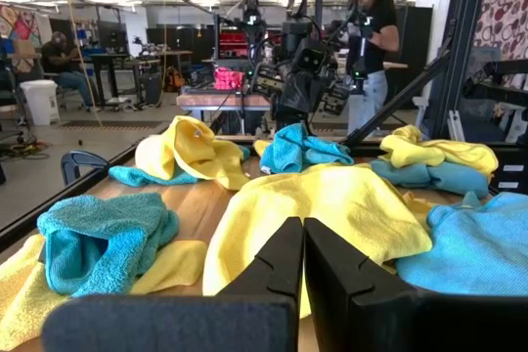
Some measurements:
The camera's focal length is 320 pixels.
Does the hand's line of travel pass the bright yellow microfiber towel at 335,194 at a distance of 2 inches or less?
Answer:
No.
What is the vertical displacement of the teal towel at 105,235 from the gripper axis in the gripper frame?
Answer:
3.6 inches down in the wrist view.
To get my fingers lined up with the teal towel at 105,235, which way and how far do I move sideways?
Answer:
6.6 inches left to line up with the teal towel at 105,235.
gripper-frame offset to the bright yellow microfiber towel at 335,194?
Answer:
The TCP reaches the bright yellow microfiber towel at 335,194 after a tool-frame translation of 2.3 inches right, 3.4 inches down and 9.6 inches forward.
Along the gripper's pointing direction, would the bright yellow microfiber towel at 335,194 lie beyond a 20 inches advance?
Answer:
No.
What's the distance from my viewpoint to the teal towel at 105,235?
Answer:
Roughly 11.4 inches.
